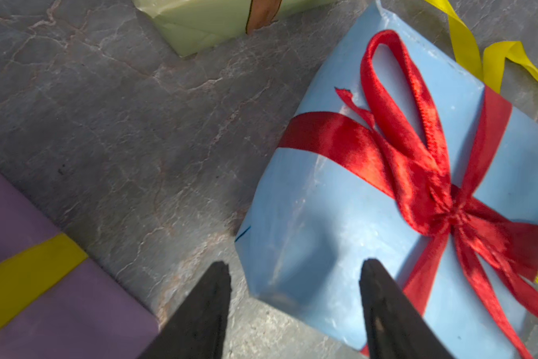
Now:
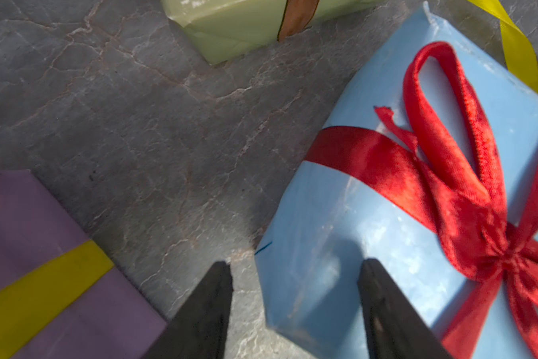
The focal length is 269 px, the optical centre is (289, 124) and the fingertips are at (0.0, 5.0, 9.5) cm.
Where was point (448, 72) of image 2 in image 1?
[397, 58]
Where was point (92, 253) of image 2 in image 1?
[65, 244]
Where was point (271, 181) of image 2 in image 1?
[245, 167]
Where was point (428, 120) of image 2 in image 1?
[382, 98]
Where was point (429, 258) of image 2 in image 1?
[390, 221]
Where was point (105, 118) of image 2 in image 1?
[73, 111]
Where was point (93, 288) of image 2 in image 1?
[68, 277]
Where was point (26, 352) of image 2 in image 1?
[5, 333]
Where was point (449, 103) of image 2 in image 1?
[400, 85]
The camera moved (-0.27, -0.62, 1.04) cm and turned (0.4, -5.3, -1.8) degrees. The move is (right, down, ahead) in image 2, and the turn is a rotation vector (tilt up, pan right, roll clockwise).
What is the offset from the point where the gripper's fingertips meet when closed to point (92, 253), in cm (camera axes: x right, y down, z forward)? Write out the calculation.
Same point in image 1: (65, 244)
Lens distortion: small
Corrected for the turn = (65, 244) rotated by (-0.4, 5.3, 1.8) degrees = (100, 232)
Parallax in y = 232 - 253 = -21 px
Pixels from centre = 232 - 124 = 108 px
Depth = (focal length * move down - pixels from centre * move ahead) / parallax = (269 * (-0.62) - 108 * 1.04) / (-21) = (-166.78 - 112.32) / (-21) = -279.1 / (-21) = 13.3 cm
Right of the camera: about -9.8 cm
Down from the camera: about 6.0 cm
From the fingertips = (right, down, depth) - fingertips = (-9.8, 6.0, 13.3) - (0.0, 5.0, 9.5) = (-9.8, 1.0, 3.8) cm
Would closing now pinch that exact spot? no
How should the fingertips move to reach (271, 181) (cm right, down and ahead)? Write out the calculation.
Same point in image 1: (245, 167)
Lens distortion: small, but non-square pixels can throw off triangulation
Depth by eye: about 17.1 cm
Right of the camera: about -1.1 cm
Down from the camera: about 3.4 cm
From the fingertips = (right, down, depth) - fingertips = (-1.1, 3.4, 17.1) - (0.0, 5.0, 9.5) = (-1.1, -1.6, 7.6) cm
Would closing now pinch that exact spot? no
